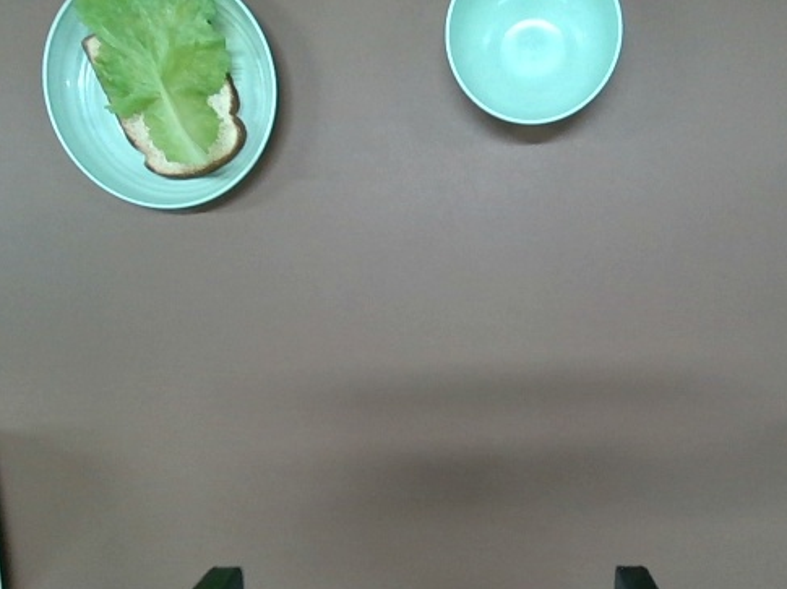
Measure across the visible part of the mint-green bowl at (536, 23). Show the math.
True size ≈ 13.8 cm
Edge pixels: (445, 35), (622, 35)
Size in the image = 622 - 445 = 177 px
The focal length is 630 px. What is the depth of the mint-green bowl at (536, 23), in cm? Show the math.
Depth = focal length * true size / size in the image = 630 * 13.8 / 177 = 49.1 cm
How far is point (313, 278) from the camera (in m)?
0.570
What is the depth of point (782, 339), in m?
0.561
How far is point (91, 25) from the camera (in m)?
0.512
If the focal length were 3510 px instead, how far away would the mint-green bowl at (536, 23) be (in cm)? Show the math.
Depth = focal length * true size / size in the image = 3510 * 13.8 / 177 = 273.7 cm
